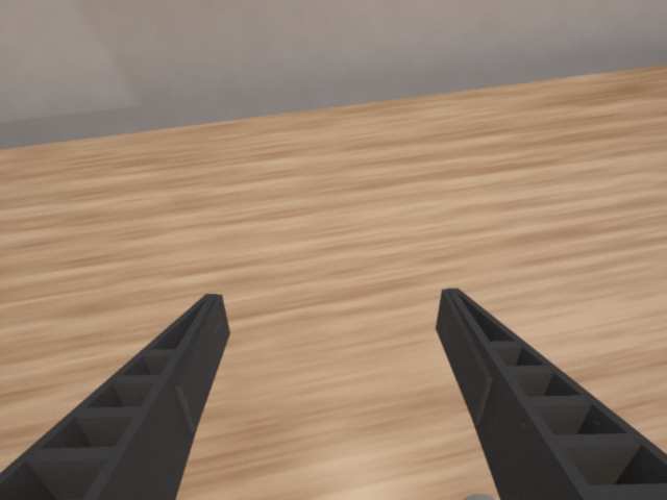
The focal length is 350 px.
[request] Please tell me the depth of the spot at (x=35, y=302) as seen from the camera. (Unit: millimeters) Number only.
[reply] 122
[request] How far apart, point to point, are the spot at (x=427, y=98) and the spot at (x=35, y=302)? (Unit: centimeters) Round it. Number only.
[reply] 17
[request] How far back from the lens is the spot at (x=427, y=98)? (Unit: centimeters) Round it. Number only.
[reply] 15
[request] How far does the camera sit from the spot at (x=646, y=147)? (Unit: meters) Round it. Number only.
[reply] 0.15
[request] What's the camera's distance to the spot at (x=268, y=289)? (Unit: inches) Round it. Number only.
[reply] 5
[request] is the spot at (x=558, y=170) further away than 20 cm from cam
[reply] no
